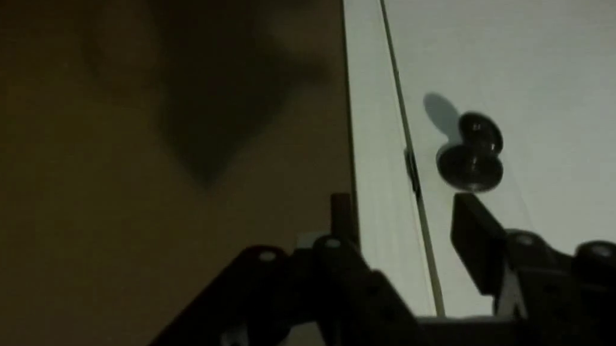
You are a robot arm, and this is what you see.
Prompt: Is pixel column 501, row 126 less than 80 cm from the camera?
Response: yes

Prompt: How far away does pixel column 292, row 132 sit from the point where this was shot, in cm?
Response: 49.1 cm

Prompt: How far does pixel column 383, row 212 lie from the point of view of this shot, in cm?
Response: 42.3 cm

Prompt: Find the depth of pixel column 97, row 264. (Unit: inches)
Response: 16.3 in

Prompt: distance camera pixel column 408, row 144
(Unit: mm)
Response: 471 mm

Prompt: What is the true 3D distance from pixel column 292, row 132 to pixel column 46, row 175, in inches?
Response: 10.3 in

